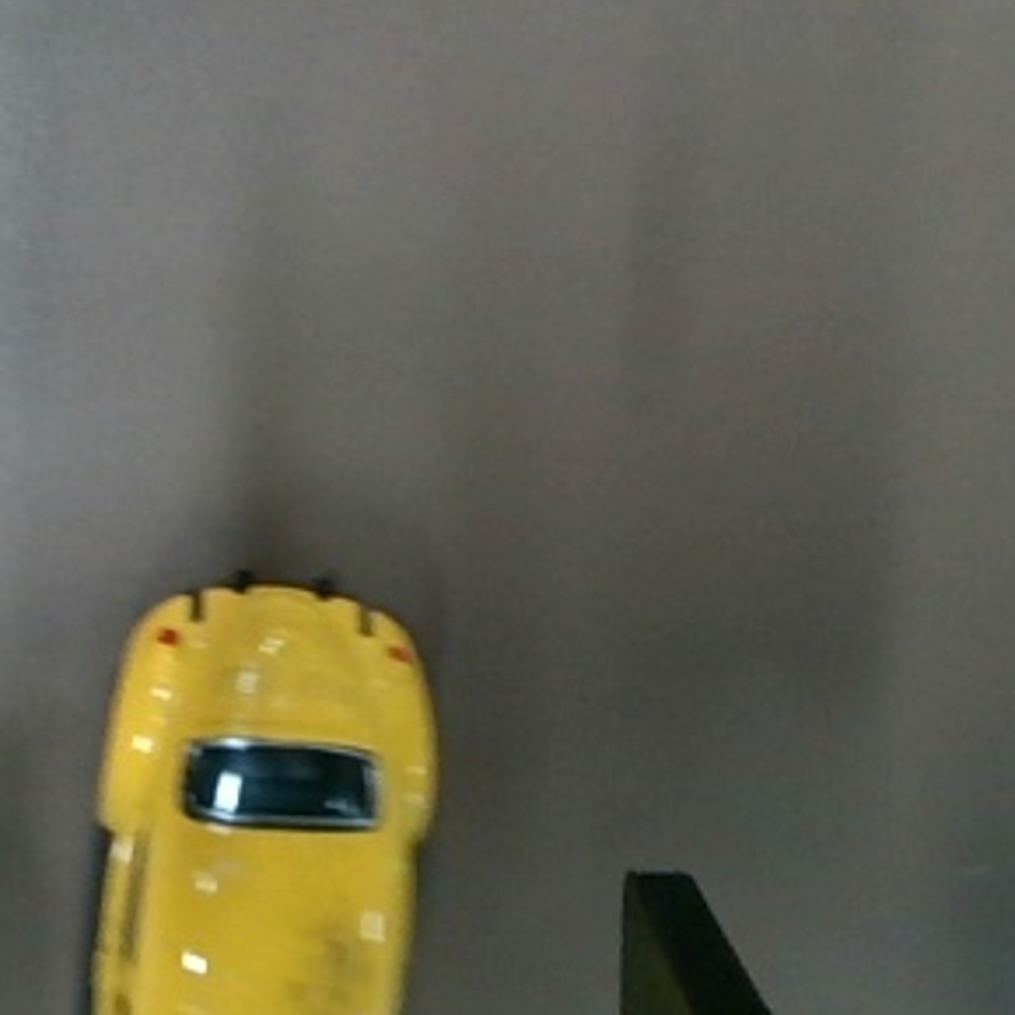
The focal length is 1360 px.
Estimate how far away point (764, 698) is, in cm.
21.1
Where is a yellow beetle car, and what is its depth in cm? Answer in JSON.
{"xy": [267, 775], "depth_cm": 17.7}
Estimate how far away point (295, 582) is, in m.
0.20
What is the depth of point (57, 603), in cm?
19.9
